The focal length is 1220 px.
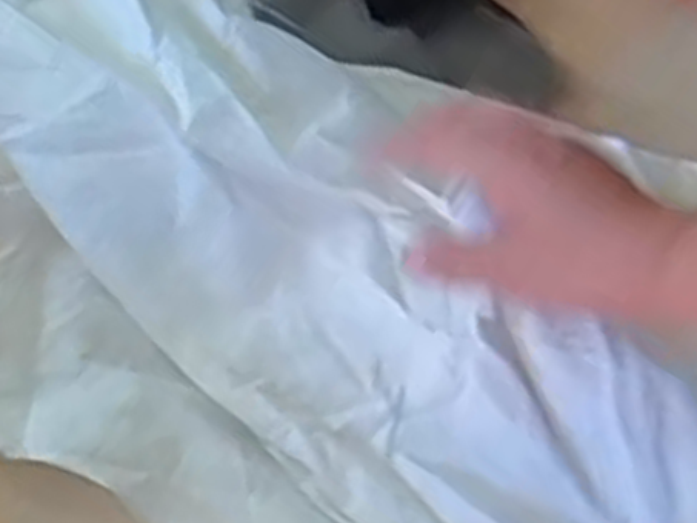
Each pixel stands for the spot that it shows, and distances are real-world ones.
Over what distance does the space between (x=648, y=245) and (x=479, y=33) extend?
0.264m

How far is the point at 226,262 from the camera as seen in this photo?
0.549 meters

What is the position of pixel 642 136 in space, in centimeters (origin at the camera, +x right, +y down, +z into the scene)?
(15.8, -6.7, 65.7)

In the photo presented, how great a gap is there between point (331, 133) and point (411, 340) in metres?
0.098

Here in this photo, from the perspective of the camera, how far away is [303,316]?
55.0 cm

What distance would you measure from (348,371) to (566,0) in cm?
26.1

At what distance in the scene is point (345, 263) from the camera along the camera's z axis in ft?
1.794

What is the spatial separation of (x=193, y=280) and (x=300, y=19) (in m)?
0.179

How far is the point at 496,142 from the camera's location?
46.4 centimetres

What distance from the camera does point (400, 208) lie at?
545 mm

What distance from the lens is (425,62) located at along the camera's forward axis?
652 mm

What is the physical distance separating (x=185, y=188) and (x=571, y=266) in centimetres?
18.7

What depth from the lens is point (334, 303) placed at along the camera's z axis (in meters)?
0.548

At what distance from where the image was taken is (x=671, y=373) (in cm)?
50.3

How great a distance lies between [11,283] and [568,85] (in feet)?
1.012

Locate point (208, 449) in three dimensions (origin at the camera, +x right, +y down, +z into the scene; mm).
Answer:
(-64, 86, 552)

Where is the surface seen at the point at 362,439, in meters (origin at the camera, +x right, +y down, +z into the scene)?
(0.006, 0.080, 0.540)

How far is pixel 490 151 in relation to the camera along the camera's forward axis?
1.522 ft
